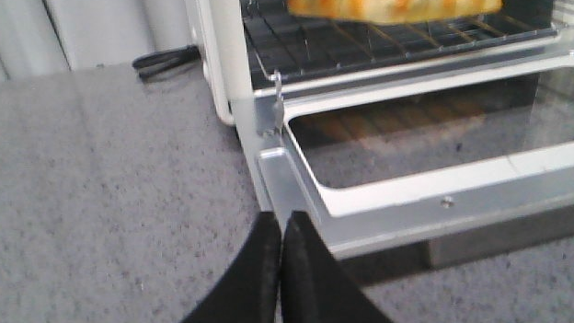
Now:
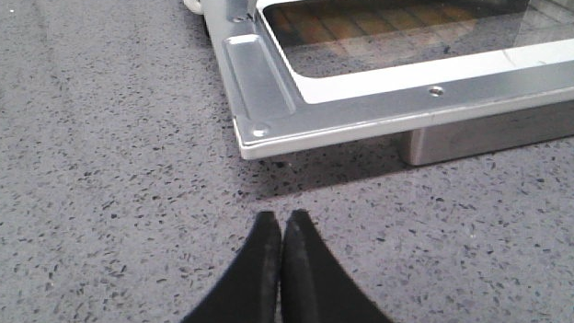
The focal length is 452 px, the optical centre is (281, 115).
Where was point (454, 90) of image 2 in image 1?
[464, 200]
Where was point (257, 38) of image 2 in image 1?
[284, 151]
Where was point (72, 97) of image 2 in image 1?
[121, 205]
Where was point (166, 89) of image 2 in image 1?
[203, 194]
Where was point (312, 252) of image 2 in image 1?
on the gripper
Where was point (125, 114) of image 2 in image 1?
[169, 221]
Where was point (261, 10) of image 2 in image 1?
[287, 122]
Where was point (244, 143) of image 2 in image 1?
hidden
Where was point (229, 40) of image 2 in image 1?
[260, 154]
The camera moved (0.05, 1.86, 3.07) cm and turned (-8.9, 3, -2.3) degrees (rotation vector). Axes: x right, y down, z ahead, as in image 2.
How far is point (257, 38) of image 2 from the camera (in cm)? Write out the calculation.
Match in image 1: (284, 151)
Lens distortion: small
Corrected for the turn = (284, 151) rotated by (8.9, -3, 2.3) degrees = (260, 80)
Parallax in y = 80 - 38 = 42 px
Pixels from centre = 80 - 115 = -35 px
Depth = (focal length · move down - pixels from centre · move ahead) / parallax = (452 · 1.86 - (-35) · 3.07) / 42 = (840.72 - (-107.45)) / 42 = 948.17 / 42 = 22.6 cm
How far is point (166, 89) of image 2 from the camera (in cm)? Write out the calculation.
Match in image 1: (203, 194)
Lens distortion: small
Corrected for the turn = (203, 194) rotated by (8.9, -3, 2.3) degrees = (178, 120)
Parallax in y = 120 - 89 = 31 px
Pixels from centre = 120 - 115 = 5 px
Depth = (focal length · move down - pixels from centre · move ahead) / parallax = (452 · 1.86 - 5 · 3.07) / 31 = (840.72 - 15.35) / 31 = 825.37 / 31 = 26.6 cm
